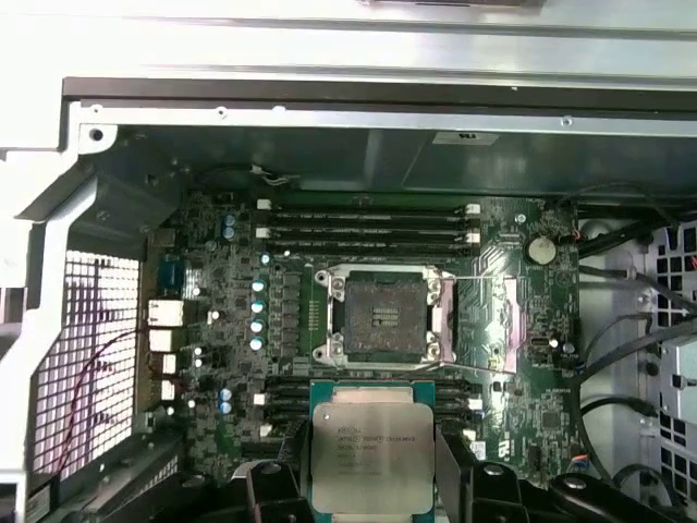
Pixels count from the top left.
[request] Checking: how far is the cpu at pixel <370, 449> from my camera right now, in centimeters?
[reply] 15.1 centimetres or so.
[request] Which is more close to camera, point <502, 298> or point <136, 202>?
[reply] That would be point <136, 202>.
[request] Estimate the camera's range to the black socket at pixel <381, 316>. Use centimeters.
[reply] Somewhere near 31.3 centimetres.
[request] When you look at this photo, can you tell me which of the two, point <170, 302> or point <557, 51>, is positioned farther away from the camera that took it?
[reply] Probably point <557, 51>.
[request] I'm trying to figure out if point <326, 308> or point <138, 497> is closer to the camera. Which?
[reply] Point <138, 497> is closest.
